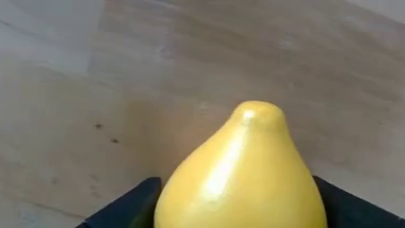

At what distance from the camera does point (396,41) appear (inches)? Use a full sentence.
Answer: The camera sees point (396,41) at a depth of 3.7 inches.
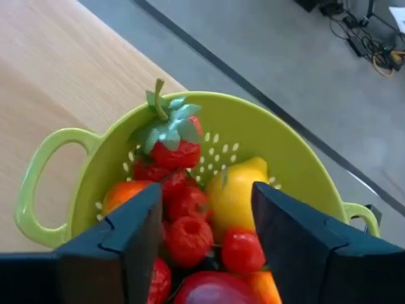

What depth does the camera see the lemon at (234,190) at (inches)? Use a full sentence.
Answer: The lemon at (234,190) lies at roughly 6.8 inches from the camera.
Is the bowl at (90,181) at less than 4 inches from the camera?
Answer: no
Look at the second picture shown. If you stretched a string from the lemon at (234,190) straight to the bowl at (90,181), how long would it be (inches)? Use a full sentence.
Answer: The lemon at (234,190) and the bowl at (90,181) sit about 3.4 inches from each other.
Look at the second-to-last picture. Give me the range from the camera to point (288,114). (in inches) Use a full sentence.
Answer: Point (288,114) appears at a camera distance of 3.9 inches.
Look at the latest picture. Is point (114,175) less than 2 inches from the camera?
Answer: no
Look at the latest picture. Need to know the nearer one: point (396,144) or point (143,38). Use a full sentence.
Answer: Between point (143,38) and point (396,144), the nearer to the camera turns out to be point (143,38).
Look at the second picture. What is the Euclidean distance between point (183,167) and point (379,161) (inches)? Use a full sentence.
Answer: The actual distance between point (183,167) and point (379,161) is close to 83.9 inches.
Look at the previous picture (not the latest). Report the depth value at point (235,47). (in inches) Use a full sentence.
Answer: From the lens, point (235,47) is about 3.7 inches away.
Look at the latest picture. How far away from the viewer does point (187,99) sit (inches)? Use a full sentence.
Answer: The photo places point (187,99) at a depth of 6.2 inches.
